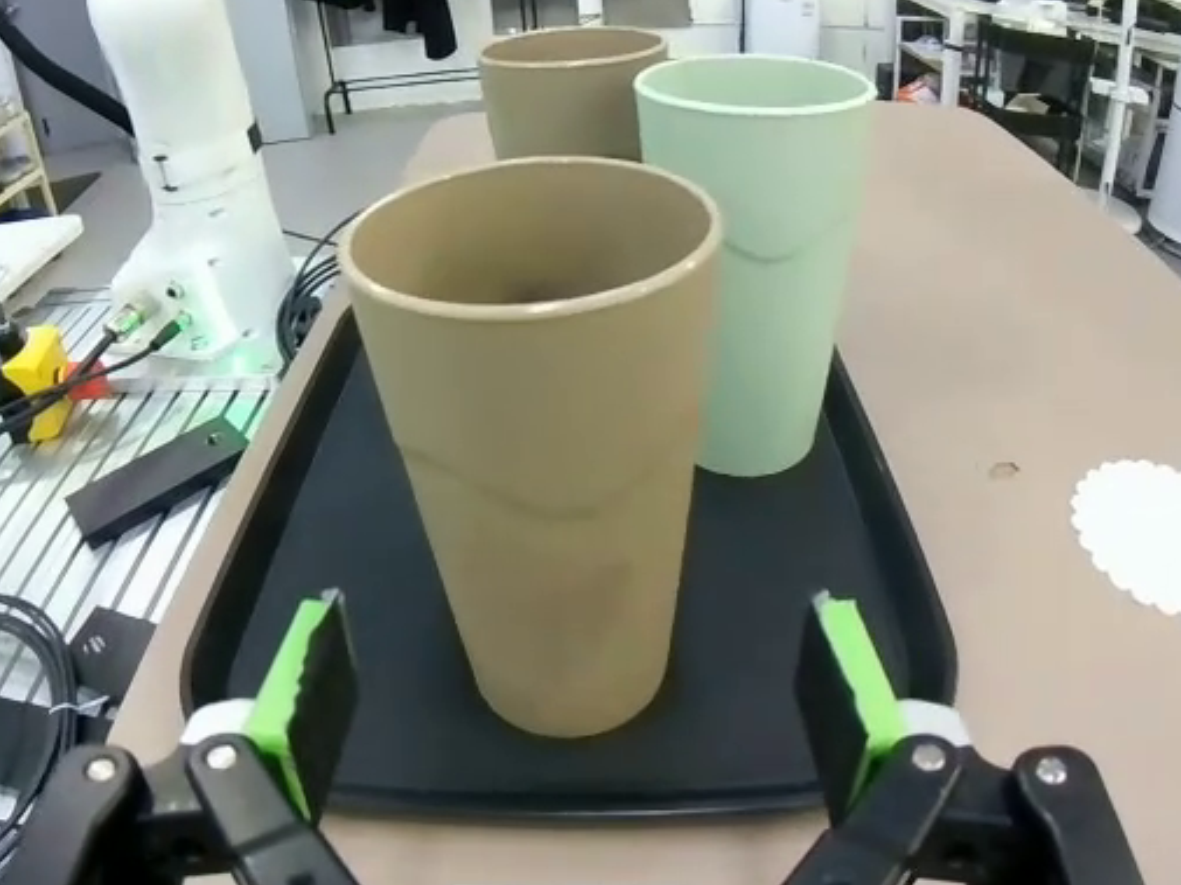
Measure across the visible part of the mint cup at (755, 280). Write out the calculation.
Real size ≈ 17.3 cm
Opposite edges: (755, 57), (755, 475)
Size in the image = 475 − 57 = 418 px
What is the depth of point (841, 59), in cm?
388.9
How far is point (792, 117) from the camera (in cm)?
24.5
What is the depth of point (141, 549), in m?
0.551
